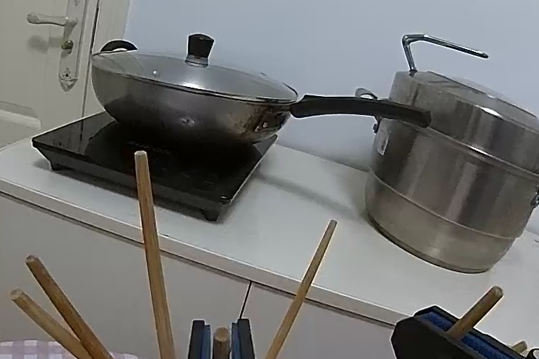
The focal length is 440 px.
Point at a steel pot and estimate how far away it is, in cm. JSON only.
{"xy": [453, 188], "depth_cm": 49.3}
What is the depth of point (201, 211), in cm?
52.1
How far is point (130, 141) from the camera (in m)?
0.60
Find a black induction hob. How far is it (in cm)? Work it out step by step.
Location: (94, 147)
Edges: (38, 150), (246, 179)
Span in the image = sqrt((246 - 38)^2 + (179 - 150)^2) = 210 px
Real span: about 27.2 cm
Distance = focal length * real span / span in the image = 440 * 27.2 / 210 = 57.0 cm
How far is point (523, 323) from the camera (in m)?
0.45
